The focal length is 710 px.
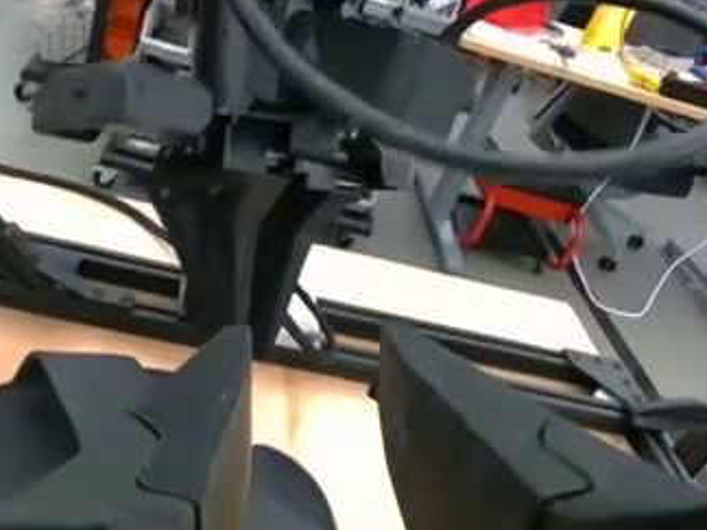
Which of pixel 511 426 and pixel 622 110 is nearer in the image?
pixel 511 426

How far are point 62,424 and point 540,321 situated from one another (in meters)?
0.493

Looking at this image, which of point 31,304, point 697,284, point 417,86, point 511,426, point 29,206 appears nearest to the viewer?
point 511,426

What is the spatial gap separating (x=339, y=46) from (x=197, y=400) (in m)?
0.197

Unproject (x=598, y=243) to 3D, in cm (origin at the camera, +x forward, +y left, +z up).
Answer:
(302.3, -96.8, 9.3)

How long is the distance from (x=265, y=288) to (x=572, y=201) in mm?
2309

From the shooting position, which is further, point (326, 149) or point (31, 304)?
point (31, 304)

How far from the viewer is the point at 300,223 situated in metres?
0.288

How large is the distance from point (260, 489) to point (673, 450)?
0.372 meters

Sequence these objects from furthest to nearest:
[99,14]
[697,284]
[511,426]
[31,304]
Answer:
[697,284], [99,14], [31,304], [511,426]

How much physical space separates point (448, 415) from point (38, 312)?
1.590 feet

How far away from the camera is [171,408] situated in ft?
0.242

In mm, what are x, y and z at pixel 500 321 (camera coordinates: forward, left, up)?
(709, -137, -53)

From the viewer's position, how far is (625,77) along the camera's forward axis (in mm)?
2157

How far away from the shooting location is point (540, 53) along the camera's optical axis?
2069 mm

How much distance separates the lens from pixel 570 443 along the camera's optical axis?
2.84 inches

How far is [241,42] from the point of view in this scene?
0.253m

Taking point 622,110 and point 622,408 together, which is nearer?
point 622,408

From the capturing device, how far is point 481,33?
2.053 meters

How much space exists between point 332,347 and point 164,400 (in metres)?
0.484

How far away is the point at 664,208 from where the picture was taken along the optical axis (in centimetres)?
354.0

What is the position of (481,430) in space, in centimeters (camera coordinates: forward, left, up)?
(7.3, -1.2, -1.6)

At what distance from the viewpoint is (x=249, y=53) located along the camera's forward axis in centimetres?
25.3
